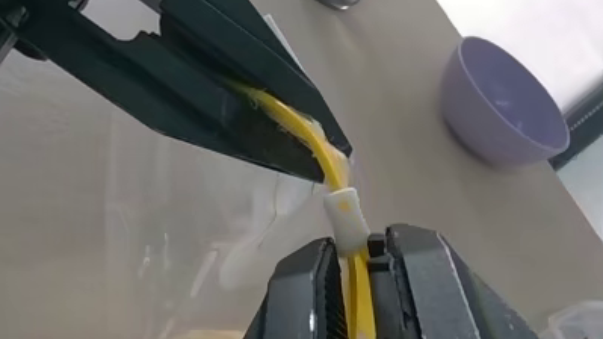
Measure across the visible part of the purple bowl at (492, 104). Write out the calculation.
Physical span ≈ 12.4 cm
Edge pixels: (447, 65), (550, 155)
Apparent span = √((550 - 447)² + (155 - 65)²) = 137 px
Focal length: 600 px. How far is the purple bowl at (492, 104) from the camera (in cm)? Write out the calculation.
Depth = focal length × physical span / apparent span = 600 × 12.4 / 137 = 54.3 cm
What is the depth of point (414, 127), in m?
0.522
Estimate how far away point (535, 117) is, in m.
0.595
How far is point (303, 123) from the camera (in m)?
0.122
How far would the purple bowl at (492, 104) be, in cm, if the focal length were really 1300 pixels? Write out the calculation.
Depth = focal length × physical span / apparent span = 1300 × 12.4 / 137 = 117.7 cm
